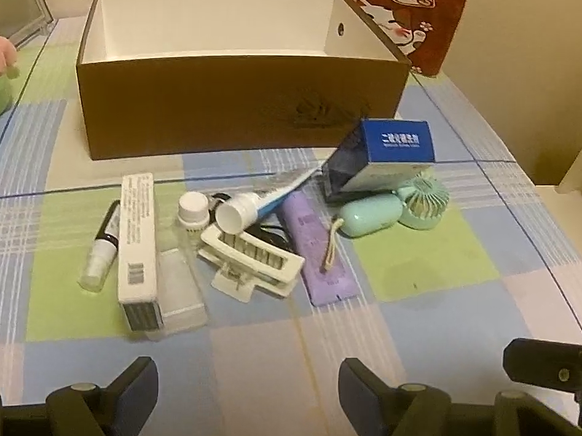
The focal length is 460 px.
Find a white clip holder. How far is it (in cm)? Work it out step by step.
Pixel: (248, 263)
Endpoints: (200, 248), (293, 288)
Size in the image = √((293 − 200)² + (288 − 248)²) = 101 px
Real size ≈ 8.5 cm
Depth = focal length × real size ÷ size in the image = 460 × 8.5 ÷ 101 = 38.7 cm
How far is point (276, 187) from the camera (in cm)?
41.6
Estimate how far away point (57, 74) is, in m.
0.570
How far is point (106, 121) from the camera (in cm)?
42.8
